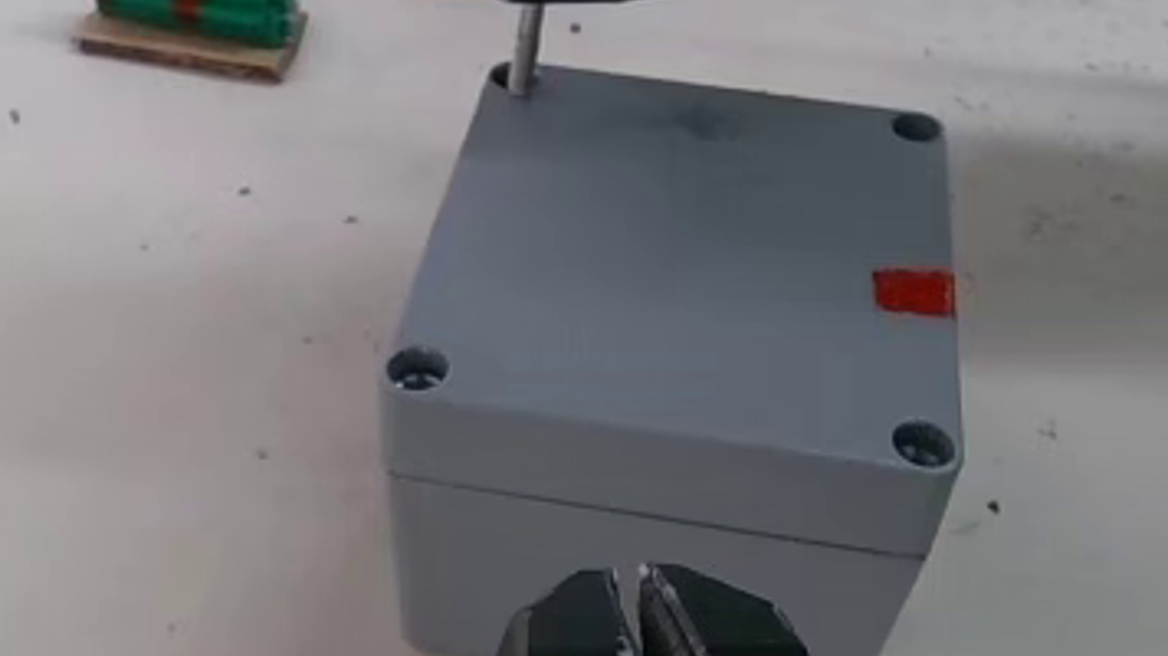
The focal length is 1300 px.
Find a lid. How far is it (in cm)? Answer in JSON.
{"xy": [720, 244], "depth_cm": 16.9}
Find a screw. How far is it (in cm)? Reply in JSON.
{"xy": [529, 41], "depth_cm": 18.2}
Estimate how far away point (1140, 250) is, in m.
0.262
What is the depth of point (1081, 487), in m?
0.220
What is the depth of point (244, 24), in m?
0.284
